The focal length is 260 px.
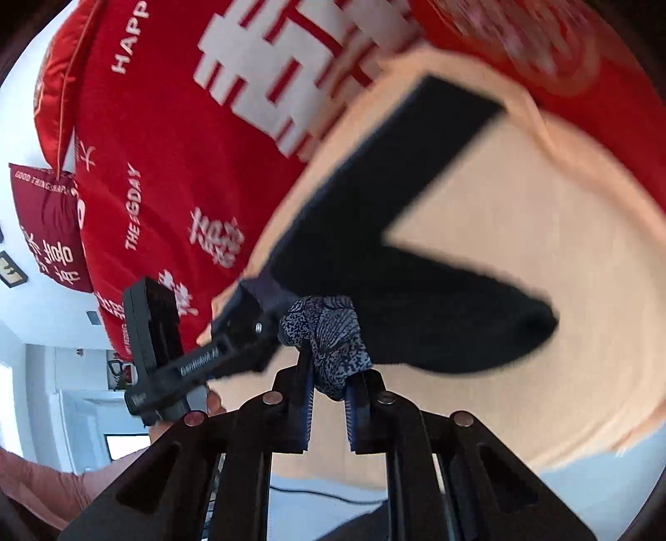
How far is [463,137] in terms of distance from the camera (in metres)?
0.216

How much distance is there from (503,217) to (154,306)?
1.089 feet

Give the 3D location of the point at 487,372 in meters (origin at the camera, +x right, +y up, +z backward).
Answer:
(0.138, -0.075, -0.185)

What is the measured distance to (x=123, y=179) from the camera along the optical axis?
400mm

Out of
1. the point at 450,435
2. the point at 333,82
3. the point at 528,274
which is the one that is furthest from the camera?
the point at 333,82

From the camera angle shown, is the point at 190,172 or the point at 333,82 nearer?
the point at 333,82

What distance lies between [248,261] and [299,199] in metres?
0.247

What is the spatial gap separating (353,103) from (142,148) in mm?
409

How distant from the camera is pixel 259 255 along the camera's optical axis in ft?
1.806

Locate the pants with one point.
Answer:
(328, 337)

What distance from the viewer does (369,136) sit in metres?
0.318

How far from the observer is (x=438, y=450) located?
66 mm

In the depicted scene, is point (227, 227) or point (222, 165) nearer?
point (222, 165)

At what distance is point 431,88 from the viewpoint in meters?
0.236

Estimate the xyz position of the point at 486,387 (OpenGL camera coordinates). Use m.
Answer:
(0.137, -0.088, -0.182)

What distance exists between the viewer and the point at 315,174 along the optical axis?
0.406 metres

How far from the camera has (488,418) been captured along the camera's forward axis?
174mm

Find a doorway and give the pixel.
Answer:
(85, 422)

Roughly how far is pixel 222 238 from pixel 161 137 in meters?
0.276
